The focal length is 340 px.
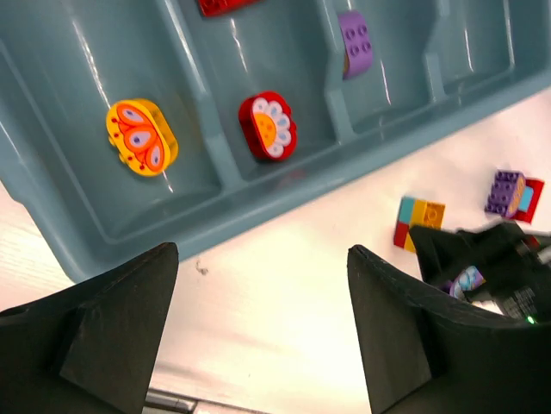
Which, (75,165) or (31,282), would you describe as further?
(31,282)

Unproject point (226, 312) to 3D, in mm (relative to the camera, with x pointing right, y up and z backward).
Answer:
(-50, -110, -368)

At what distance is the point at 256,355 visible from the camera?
15.38 inches

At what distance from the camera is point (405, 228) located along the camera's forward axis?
41.3 cm

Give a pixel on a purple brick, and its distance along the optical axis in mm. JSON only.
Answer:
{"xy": [355, 44], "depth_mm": 335}

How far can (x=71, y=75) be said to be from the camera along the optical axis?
26.4 centimetres

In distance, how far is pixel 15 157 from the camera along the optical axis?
7.92 inches

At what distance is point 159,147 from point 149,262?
0.591ft

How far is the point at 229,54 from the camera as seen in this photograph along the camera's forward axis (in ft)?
1.019

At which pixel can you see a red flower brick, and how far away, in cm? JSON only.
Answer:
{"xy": [268, 127], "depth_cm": 30.5}

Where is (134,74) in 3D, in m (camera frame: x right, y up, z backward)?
(-0.117, 0.117, -0.285)

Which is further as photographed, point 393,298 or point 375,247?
point 375,247

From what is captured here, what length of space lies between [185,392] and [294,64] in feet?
1.191

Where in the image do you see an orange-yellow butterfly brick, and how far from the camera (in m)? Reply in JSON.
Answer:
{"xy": [142, 139], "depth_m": 0.271}

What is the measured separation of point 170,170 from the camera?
31.2 cm

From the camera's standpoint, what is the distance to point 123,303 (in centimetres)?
9.7

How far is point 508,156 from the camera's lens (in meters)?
0.478

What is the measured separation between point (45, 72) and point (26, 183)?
10.1 centimetres

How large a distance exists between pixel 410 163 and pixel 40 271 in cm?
41.5
